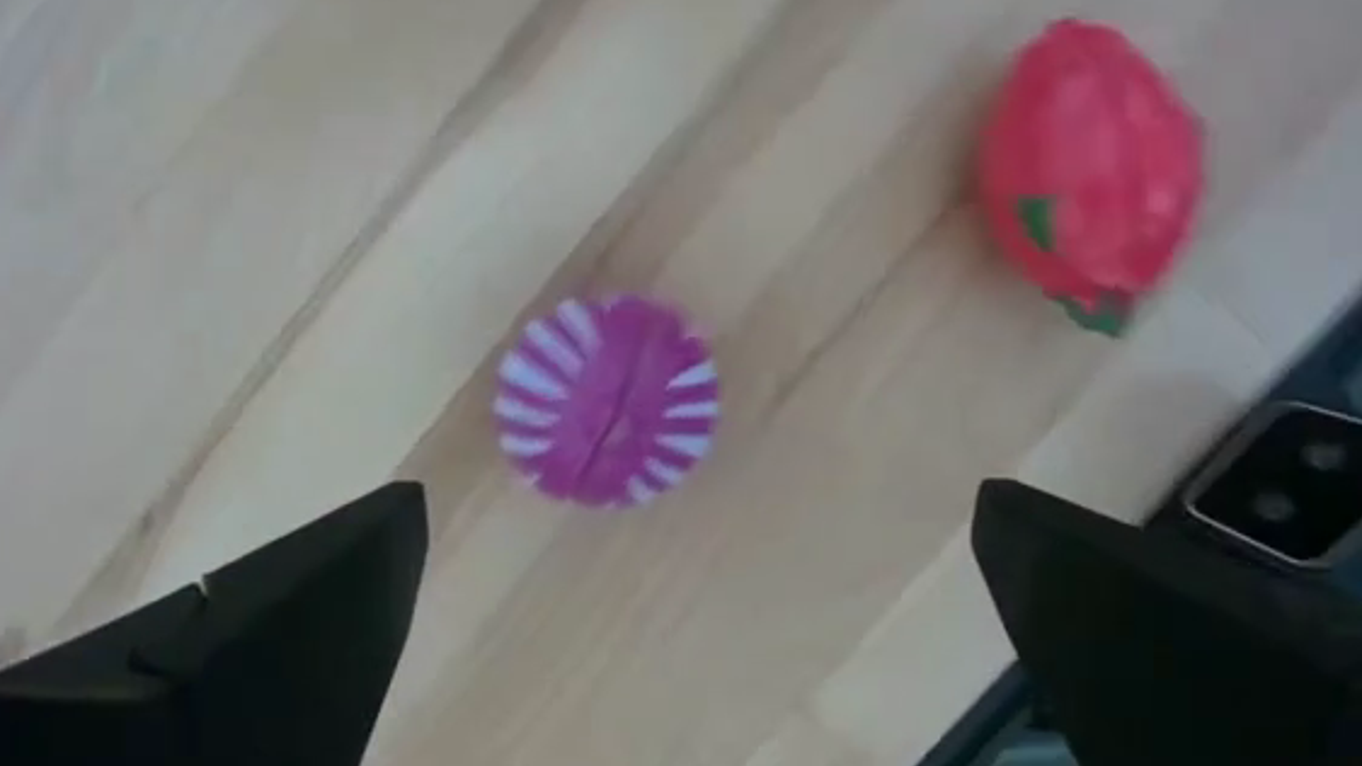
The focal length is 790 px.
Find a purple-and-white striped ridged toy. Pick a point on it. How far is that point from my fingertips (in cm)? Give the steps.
Where the fingertips would meet: at (709, 521), depth ≈ 11.0 cm
Purple-and-white striped ridged toy: at (609, 398), depth ≈ 18.0 cm
Ahead = object depth - fingertip depth = 18.0 - 11.0 = 7.0 cm
Right of the fingertips ≈ -1.6 cm
Down from the fingertips ≈ -1.6 cm
Straight-line distance = √(ahead² + right² + down²) = √(7.0² + (-1.6)² + (-1.6)²) = 7.4 cm
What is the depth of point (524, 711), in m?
0.236
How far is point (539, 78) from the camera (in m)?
0.206
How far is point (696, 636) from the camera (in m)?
0.235
